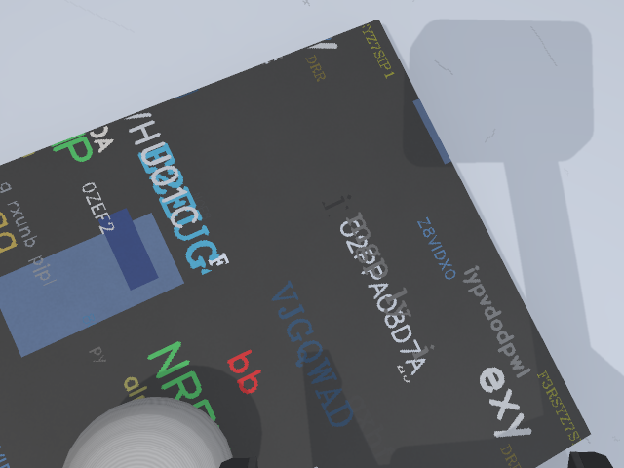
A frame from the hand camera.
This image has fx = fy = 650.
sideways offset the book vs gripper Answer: Something like 0.043 m left.
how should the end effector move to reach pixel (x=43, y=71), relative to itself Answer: 0.117 m left, 0.059 m up and 0.122 m forward.
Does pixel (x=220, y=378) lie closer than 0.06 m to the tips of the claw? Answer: No
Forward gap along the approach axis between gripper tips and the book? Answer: It's 0.078 m.
